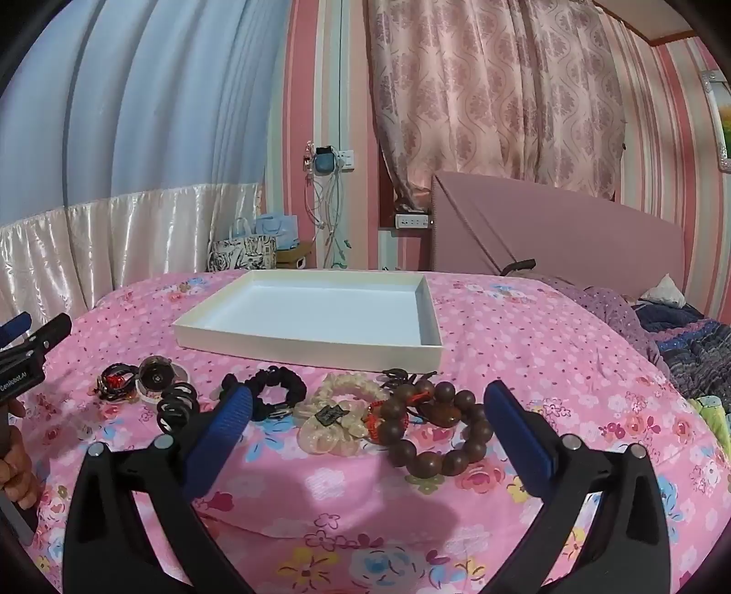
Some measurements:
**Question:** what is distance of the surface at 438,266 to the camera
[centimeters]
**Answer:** ~112.9 cm

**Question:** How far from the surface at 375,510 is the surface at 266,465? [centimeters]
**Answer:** ~8.3 cm

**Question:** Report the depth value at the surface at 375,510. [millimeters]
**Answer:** ~137 mm

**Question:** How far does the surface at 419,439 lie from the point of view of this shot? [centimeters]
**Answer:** ~19.6 cm

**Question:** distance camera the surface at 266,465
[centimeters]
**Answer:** ~16.7 cm

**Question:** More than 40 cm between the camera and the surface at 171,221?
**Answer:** Yes

